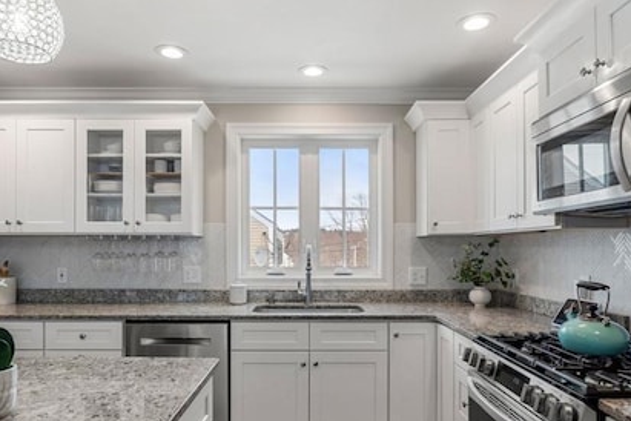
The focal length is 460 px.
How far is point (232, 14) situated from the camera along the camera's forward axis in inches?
94.7

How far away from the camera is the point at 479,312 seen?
277cm

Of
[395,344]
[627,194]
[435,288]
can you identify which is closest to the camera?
[627,194]

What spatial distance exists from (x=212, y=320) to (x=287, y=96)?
5.54 ft

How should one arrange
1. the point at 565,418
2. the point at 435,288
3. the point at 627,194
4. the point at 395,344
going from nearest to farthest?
the point at 565,418
the point at 627,194
the point at 395,344
the point at 435,288

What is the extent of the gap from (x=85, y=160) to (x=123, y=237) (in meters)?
0.58

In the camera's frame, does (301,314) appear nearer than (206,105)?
Yes

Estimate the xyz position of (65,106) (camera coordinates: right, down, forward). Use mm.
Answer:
(-1636, -665, 3097)

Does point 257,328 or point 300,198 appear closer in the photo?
point 257,328

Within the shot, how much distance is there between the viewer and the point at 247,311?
2.88 metres

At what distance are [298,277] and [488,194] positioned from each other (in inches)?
57.2

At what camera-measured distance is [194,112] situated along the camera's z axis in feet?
10.3

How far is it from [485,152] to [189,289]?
7.25 ft

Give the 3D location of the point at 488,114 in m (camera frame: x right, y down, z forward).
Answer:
(1.03, -0.56, 2.79)

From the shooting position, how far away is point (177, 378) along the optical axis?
4.53 feet

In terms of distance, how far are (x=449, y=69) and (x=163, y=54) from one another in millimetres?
1780

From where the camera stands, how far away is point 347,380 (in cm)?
270

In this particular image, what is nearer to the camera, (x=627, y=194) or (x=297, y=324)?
(x=627, y=194)

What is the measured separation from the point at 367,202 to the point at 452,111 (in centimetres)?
87

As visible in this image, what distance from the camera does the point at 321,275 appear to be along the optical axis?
11.2 ft

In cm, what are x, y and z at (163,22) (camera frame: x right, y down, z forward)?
(-78, -96, 248)

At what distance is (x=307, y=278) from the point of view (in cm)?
316

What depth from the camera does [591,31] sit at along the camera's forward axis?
68.3 inches
